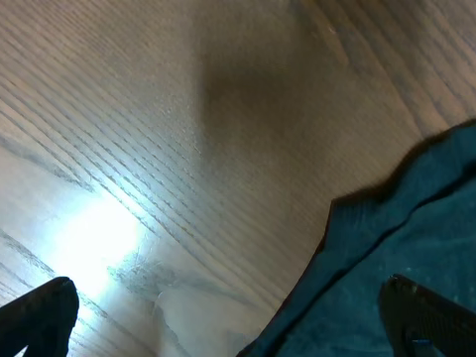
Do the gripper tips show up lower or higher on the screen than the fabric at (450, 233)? lower
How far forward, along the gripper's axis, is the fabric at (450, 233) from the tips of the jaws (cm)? approx. 14.1 cm
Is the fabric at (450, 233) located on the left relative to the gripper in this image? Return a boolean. false
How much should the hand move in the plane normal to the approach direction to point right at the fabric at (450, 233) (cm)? 17.8 cm to the right, 8.0 cm down
